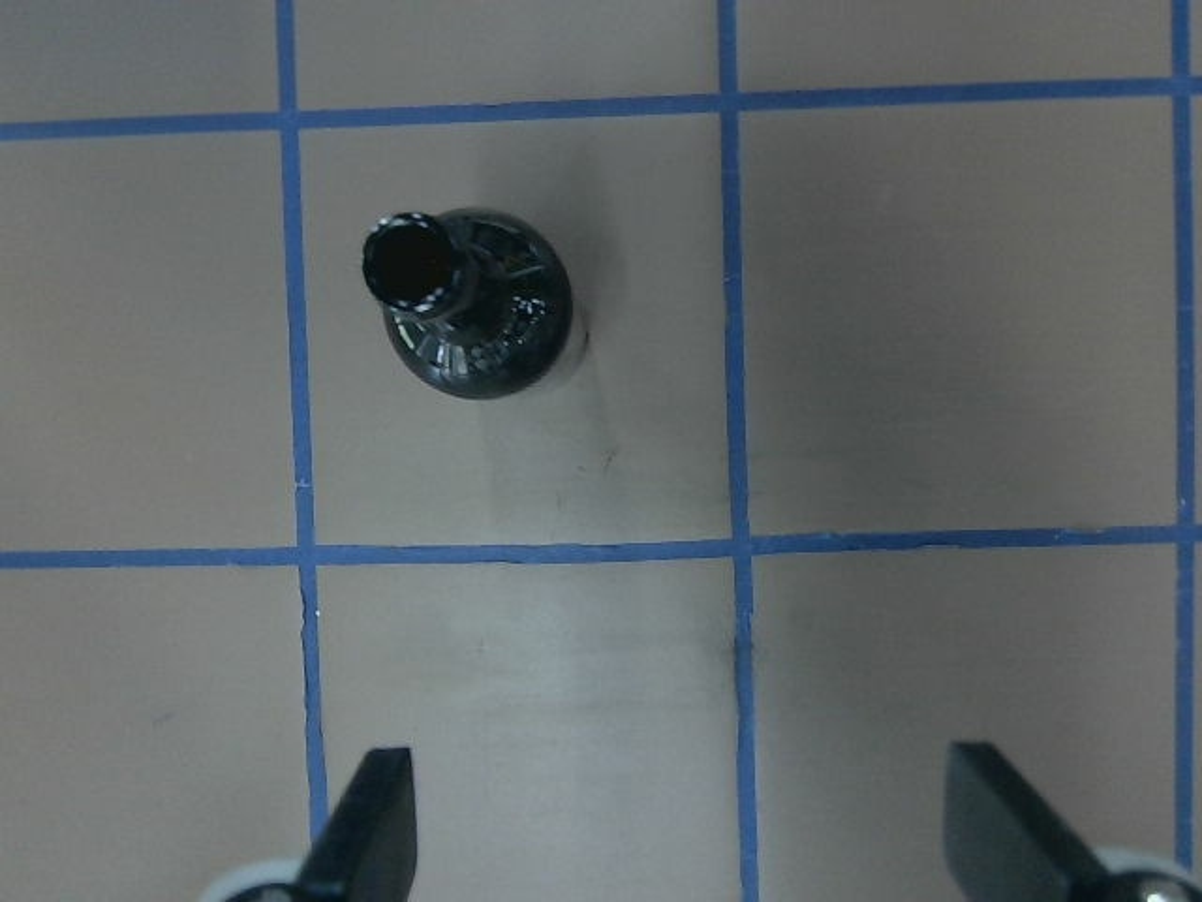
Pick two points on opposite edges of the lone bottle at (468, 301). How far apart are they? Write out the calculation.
Real size ≈ 7.0 cm
Endpoints: (463, 209), (474, 398)
Size in pixels = √((474 - 463)² + (398 - 209)²) = 189 px
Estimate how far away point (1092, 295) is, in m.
0.47
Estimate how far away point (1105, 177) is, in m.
0.46
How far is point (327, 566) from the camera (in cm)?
48.2
